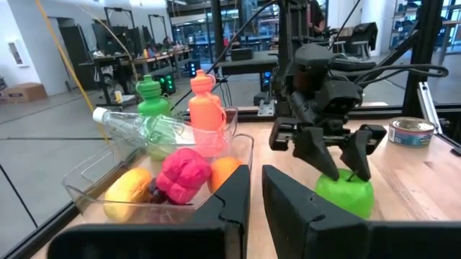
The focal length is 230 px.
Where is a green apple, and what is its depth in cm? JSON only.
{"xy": [349, 194], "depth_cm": 29.9}
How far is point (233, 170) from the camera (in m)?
0.374
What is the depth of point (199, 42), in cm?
526.1
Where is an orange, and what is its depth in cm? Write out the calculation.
Location: (225, 165)
Endpoints: (208, 183), (232, 158)
Span in pixels = sqrt((232 - 208)^2 + (183 - 158)^2) = 35 px
Physical span ≈ 5.8 cm
Depth = focal length * physical span / span in pixels = 230 * 5.8 / 35 = 38.1 cm
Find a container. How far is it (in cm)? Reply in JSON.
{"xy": [87, 183], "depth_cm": 35.8}
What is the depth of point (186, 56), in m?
5.343
